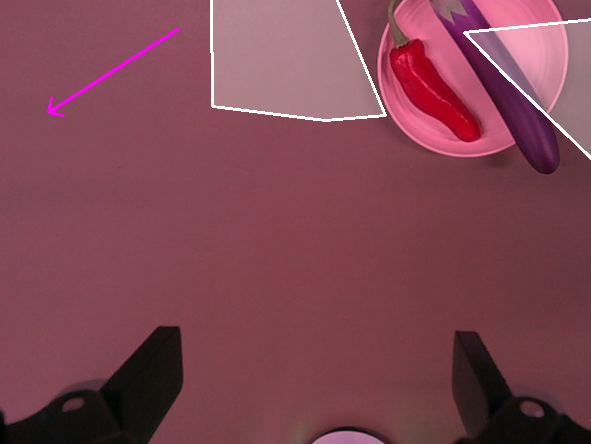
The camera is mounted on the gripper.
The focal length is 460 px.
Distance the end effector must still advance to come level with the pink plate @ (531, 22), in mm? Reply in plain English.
That'd be 340 millimeters.
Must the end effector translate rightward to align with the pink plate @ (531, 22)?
yes
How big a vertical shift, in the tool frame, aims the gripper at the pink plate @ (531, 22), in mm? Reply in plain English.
That's 203 millimeters up, gripper frame.
